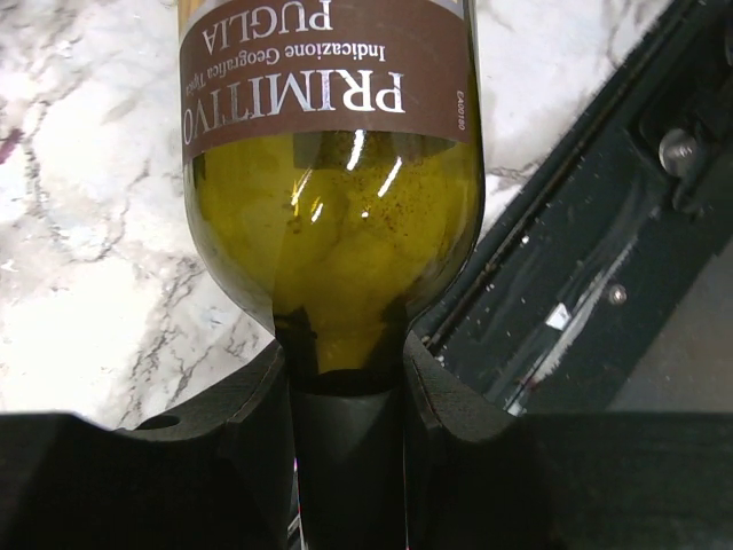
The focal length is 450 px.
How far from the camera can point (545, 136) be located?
0.267 m

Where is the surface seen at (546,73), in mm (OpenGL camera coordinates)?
(104, 122, -262)

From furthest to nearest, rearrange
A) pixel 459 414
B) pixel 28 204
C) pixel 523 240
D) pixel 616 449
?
pixel 523 240, pixel 28 204, pixel 459 414, pixel 616 449

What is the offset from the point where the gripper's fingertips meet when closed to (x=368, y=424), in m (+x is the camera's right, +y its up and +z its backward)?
(0.006, -0.015, 0.044)

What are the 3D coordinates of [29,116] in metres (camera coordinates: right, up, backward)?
(-0.154, 0.074, -0.200)

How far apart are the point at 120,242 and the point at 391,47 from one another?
184 millimetres

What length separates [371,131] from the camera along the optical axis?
81 millimetres

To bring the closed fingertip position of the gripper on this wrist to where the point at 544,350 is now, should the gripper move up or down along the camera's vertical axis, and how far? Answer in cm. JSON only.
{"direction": "down", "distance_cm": 2.5}

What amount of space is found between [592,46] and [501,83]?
67mm

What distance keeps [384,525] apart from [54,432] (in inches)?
3.65

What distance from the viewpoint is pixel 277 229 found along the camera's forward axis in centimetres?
8.5

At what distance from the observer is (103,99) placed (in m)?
0.207

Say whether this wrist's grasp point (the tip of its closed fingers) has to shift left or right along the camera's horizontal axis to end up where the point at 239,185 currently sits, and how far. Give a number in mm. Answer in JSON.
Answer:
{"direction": "left", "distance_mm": 18}

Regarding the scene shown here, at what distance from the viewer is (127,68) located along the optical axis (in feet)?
0.682

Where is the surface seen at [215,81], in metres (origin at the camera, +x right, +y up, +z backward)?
(-0.029, 0.038, -0.084)

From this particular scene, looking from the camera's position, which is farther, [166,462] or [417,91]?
[417,91]

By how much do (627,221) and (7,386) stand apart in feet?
1.167

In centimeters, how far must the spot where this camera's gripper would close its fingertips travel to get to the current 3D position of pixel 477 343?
14.3

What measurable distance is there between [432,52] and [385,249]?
0.127 ft

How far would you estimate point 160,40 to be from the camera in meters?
0.210

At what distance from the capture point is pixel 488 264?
0.882 feet

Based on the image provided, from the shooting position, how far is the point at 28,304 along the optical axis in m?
0.208

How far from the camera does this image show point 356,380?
0.344 feet

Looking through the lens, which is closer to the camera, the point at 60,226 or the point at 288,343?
the point at 288,343

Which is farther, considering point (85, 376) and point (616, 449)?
point (85, 376)

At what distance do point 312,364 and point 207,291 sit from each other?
143mm

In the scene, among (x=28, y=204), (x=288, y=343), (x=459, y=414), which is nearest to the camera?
(x=459, y=414)
